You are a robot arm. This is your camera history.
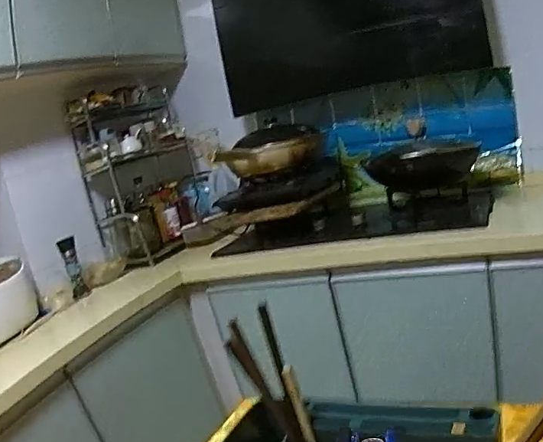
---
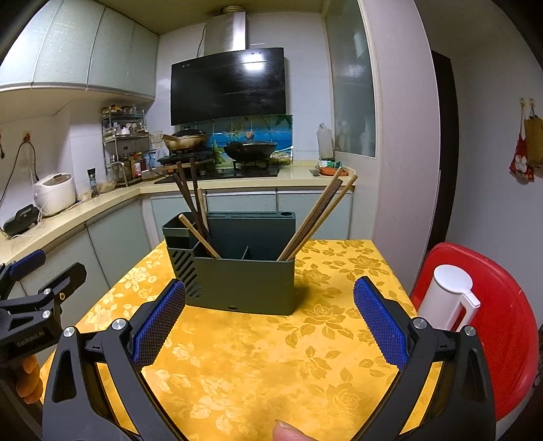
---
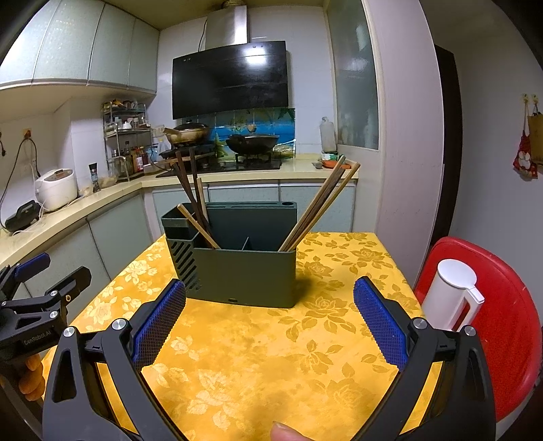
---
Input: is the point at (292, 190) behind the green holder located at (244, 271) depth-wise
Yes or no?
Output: yes
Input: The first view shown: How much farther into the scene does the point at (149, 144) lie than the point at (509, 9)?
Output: 40 centimeters
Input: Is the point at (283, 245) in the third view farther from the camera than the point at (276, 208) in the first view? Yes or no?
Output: no
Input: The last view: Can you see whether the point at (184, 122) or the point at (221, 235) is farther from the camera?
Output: the point at (184, 122)
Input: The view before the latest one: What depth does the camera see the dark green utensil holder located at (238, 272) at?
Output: 31 centimeters
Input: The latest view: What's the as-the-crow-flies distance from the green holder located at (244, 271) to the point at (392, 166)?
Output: 67 centimeters
